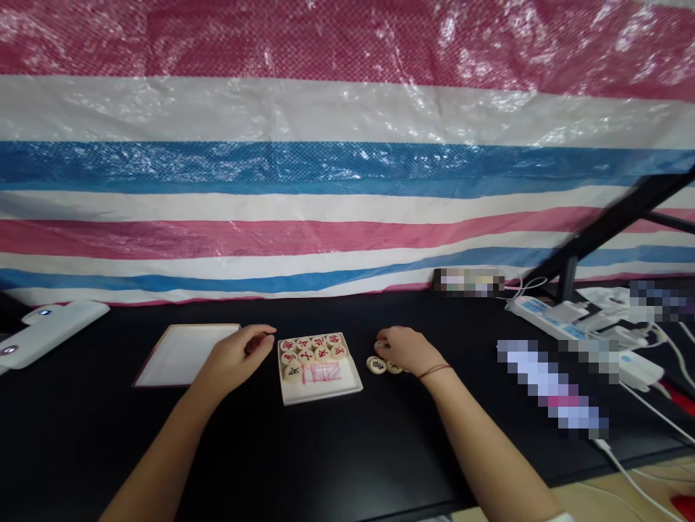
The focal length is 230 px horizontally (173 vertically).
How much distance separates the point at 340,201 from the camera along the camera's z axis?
1.026 ft

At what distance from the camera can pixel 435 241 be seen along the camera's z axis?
0.429 m

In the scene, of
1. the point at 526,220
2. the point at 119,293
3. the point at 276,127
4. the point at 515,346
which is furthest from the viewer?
the point at 515,346

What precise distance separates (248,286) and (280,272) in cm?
7.4

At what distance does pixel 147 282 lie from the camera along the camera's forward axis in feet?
1.196

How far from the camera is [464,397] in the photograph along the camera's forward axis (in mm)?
290

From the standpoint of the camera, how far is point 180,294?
0.422m

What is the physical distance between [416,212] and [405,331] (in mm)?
238

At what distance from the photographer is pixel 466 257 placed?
0.567 metres

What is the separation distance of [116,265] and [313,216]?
311 mm

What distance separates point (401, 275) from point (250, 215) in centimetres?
39.6

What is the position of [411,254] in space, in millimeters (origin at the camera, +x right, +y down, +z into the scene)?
(121, -16, 452)

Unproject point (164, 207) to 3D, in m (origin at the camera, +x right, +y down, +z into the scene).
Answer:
(-0.249, -0.096, 0.285)

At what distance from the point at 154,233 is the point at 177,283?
5.28 inches

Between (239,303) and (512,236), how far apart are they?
0.656 meters

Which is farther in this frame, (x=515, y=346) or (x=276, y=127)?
(x=515, y=346)

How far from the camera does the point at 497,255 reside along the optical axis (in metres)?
0.575

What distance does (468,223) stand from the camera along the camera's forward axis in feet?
1.373

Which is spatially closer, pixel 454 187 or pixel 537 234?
pixel 454 187

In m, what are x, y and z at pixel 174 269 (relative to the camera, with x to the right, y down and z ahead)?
(-0.270, 0.017, 0.331)

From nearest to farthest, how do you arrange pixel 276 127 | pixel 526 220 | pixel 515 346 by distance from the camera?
pixel 276 127, pixel 526 220, pixel 515 346

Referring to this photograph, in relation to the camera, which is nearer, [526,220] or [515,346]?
[526,220]

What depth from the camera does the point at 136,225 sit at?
291 millimetres
